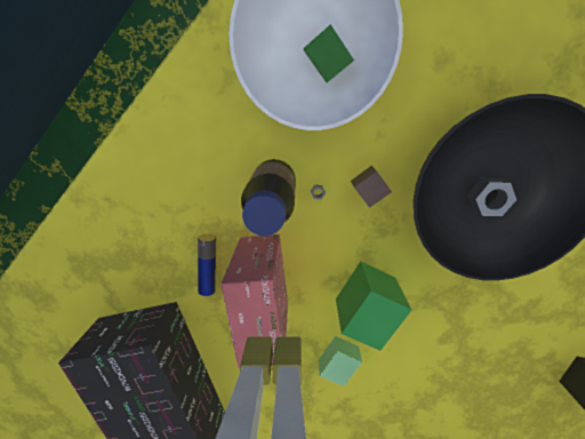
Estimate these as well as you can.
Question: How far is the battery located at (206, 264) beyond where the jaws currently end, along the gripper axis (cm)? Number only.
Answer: 21

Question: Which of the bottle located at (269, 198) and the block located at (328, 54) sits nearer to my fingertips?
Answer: bottle

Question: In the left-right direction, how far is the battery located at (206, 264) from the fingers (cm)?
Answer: 9 left

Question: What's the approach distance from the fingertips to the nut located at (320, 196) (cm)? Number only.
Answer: 22

